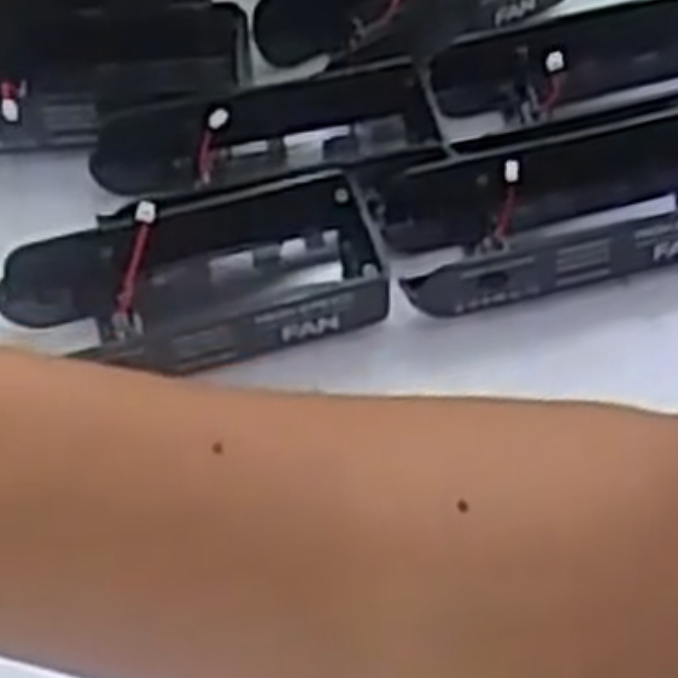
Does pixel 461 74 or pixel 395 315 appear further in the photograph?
pixel 461 74

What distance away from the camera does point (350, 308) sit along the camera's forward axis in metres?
0.426

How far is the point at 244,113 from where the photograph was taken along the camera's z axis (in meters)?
0.475

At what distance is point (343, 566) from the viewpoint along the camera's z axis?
0.815 feet

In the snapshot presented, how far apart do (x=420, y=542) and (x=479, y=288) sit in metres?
0.175

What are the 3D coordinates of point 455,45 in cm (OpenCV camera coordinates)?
(3.9, -9.6, 47.4)

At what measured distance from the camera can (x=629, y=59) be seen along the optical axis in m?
0.487

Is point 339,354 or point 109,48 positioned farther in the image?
point 109,48

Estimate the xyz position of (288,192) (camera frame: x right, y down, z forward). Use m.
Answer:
(-0.015, -0.044, 0.443)

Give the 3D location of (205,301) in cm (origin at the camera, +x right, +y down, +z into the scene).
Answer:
(-4.0, -1.1, 44.7)

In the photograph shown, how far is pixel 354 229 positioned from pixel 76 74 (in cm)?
12.2

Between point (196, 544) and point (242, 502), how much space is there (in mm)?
10

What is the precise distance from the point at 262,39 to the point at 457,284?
5.30 inches

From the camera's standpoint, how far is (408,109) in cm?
47.4

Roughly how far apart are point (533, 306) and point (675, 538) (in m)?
0.152

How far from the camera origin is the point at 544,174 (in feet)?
1.468

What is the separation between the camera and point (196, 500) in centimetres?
23.5

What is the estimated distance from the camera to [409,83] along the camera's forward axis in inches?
18.47

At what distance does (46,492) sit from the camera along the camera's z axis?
21.9 cm

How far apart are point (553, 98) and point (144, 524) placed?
284 mm

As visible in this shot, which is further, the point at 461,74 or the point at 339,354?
the point at 461,74
